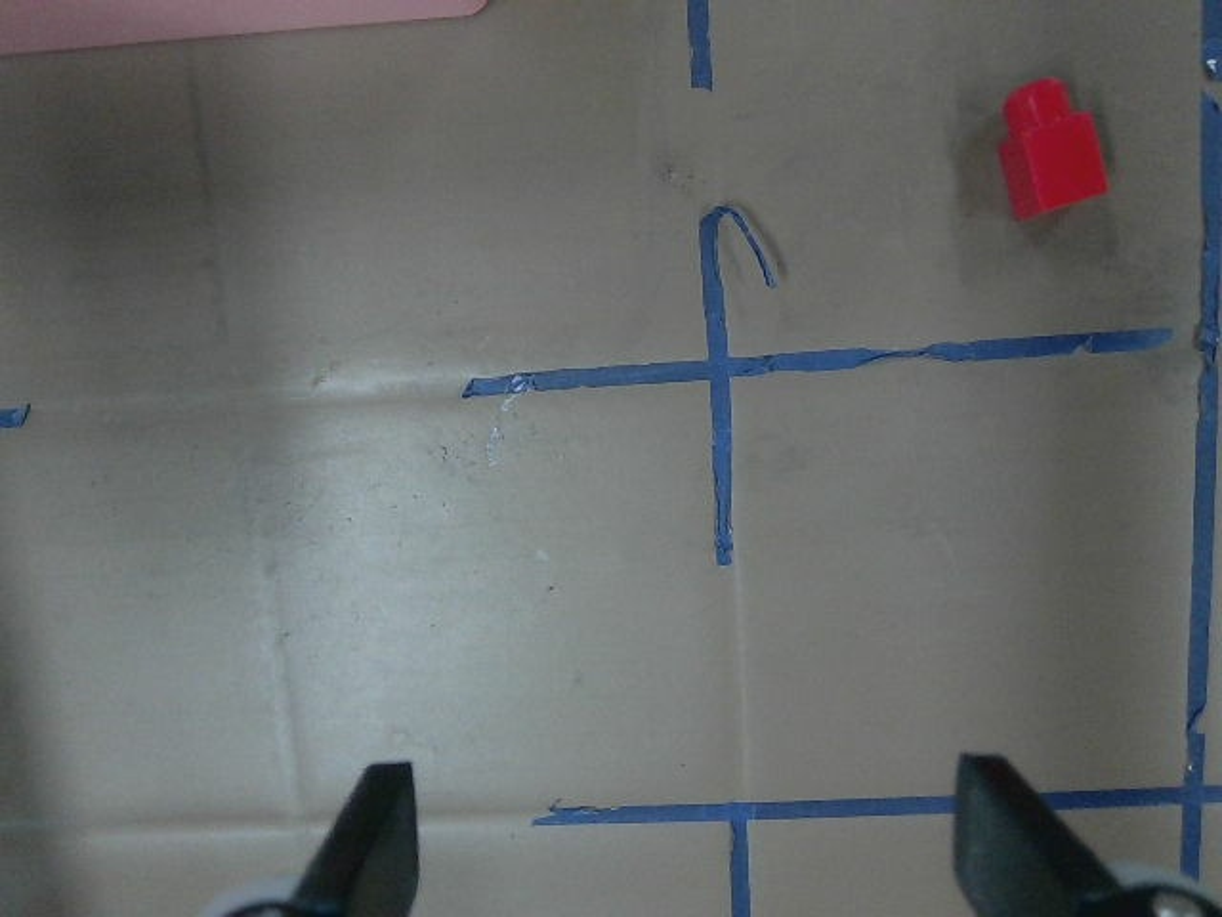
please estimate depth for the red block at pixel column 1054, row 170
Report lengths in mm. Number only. 394
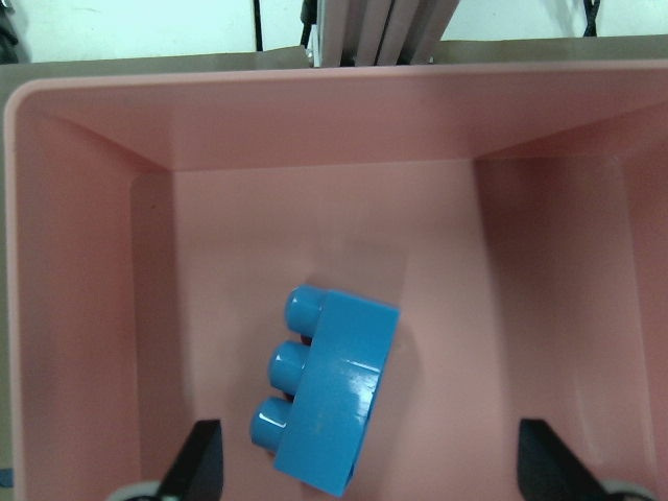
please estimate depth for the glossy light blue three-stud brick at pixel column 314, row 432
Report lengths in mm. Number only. 239
